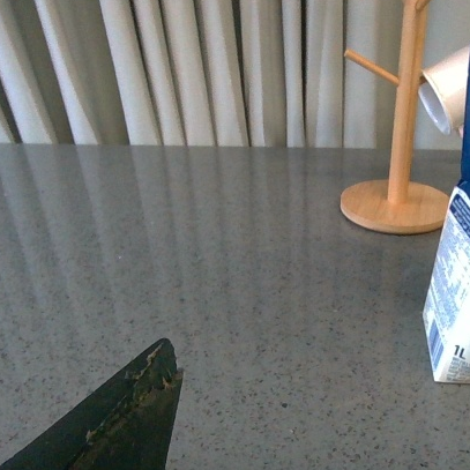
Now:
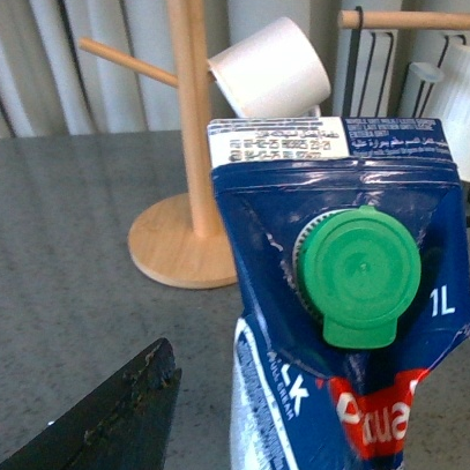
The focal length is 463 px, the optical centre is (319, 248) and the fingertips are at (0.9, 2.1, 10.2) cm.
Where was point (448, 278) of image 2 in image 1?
out of view
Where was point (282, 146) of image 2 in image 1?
out of view
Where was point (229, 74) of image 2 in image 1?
[437, 78]
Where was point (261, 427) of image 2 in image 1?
out of view
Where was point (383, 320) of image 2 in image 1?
out of view
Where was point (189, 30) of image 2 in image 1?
[414, 46]
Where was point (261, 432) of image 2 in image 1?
out of view
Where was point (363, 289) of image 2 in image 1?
out of view
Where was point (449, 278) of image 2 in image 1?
out of view
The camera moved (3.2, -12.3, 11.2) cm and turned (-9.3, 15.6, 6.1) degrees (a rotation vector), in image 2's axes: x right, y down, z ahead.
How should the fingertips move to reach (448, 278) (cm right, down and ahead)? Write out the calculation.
In image 1: out of view, so can't triangulate
Depth ≈ 11.3 cm
Right of the camera = (x - centre x) · depth / focal length = (448 - 319) · 11.3 / 463 = 3.1 cm
Down from the camera = (y - centre y) · depth / focal length = (278 - 248) · 11.3 / 463 = 0.7 cm
Offset = (right, down, depth) - fingertips = (3.1, 0.7, 11.3) - (0.9, 2.1, 10.2) = (2.2, -1.4, 1.1) cm
Between the fingers? no
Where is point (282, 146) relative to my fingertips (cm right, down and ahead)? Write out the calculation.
In image 1: out of view, so can't triangulate
Depth ≈ 12.1 cm
Right of the camera = (x - centre x) · depth / focal length = (282 - 319) · 12.1 / 463 = -1.0 cm
Down from the camera = (y - centre y) · depth / focal length = (146 - 248) · 12.1 / 463 = -2.7 cm
Offset = (right, down, depth) - fingertips = (-1.0, -2.7, 12.1) - (0.9, 2.1, 10.2) = (-1.9, -4.8, 1.9) cm
Between the fingers? no
